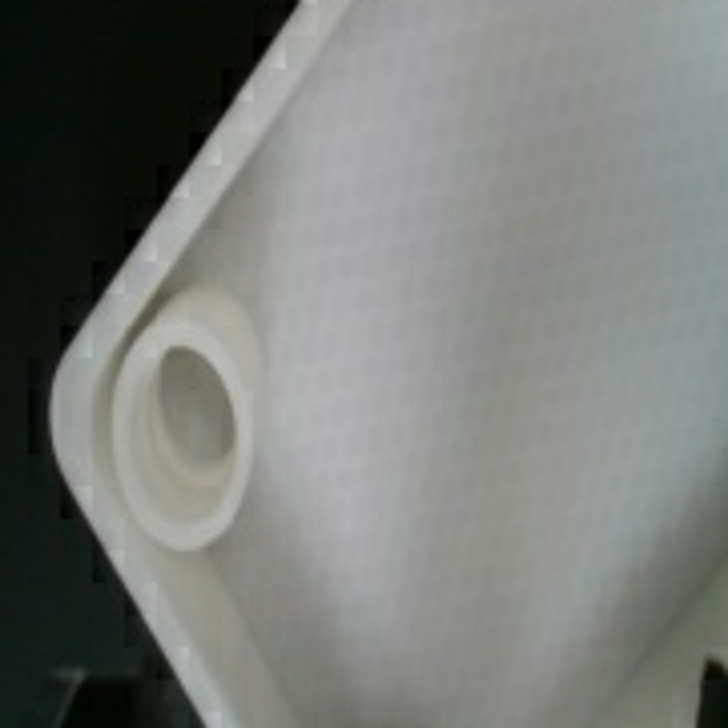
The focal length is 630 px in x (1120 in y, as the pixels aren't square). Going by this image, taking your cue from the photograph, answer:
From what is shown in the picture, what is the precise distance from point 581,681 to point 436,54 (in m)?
0.116

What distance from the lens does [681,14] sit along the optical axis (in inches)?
6.55

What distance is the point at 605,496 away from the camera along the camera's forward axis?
187mm

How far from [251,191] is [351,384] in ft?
0.132

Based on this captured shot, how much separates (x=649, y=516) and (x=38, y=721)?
0.547 feet

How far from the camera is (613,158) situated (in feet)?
0.563

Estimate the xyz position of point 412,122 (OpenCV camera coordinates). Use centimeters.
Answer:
(1.3, -3.6, 16.9)

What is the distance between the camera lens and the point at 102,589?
0.189 metres

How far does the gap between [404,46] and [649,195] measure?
72mm

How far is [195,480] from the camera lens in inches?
6.73

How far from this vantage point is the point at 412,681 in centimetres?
19.4

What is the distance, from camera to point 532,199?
173 millimetres

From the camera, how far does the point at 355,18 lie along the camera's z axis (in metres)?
0.165

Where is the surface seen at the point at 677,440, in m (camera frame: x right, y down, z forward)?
(0.092, 0.013, 0.184)

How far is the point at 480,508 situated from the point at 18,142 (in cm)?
13.8

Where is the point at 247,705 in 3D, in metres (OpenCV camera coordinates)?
(-0.032, 0.052, 0.174)

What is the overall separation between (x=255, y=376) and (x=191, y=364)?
2.2 centimetres

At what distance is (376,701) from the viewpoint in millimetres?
195

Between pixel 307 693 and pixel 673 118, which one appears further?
pixel 307 693

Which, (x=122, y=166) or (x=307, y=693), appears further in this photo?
(x=307, y=693)

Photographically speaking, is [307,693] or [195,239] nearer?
[195,239]
